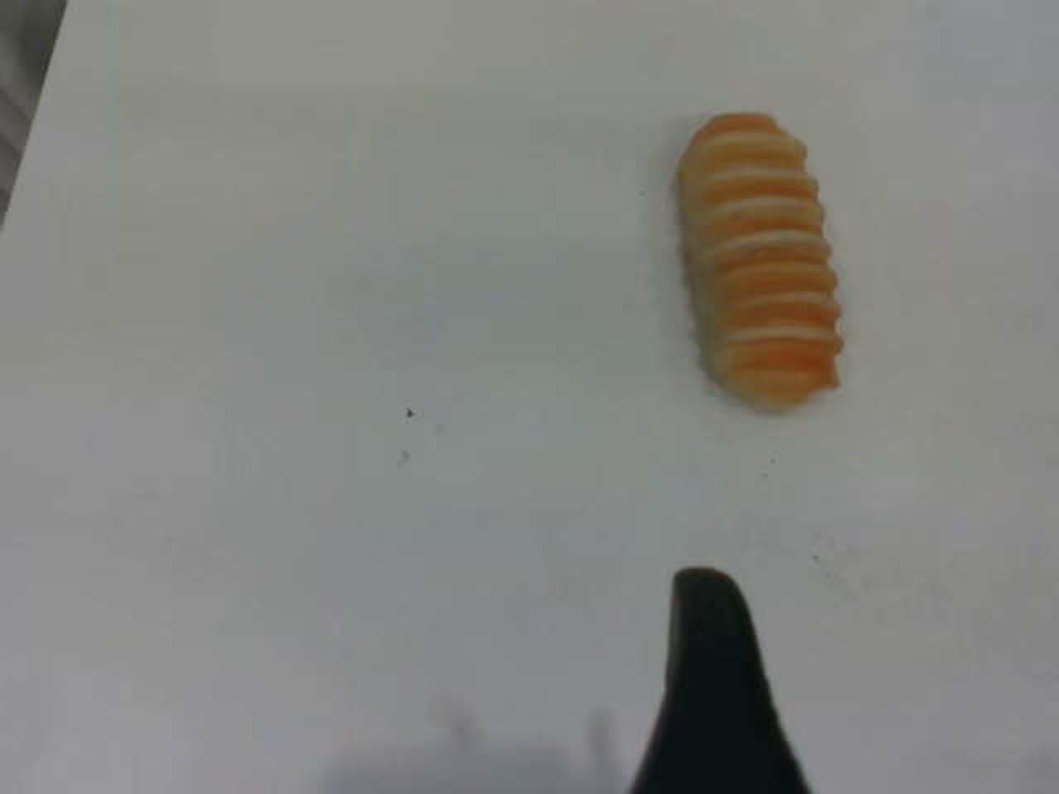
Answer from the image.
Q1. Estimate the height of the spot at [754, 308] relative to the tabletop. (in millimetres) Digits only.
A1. 41

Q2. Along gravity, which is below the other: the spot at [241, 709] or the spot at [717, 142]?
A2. spot at [241, 709]

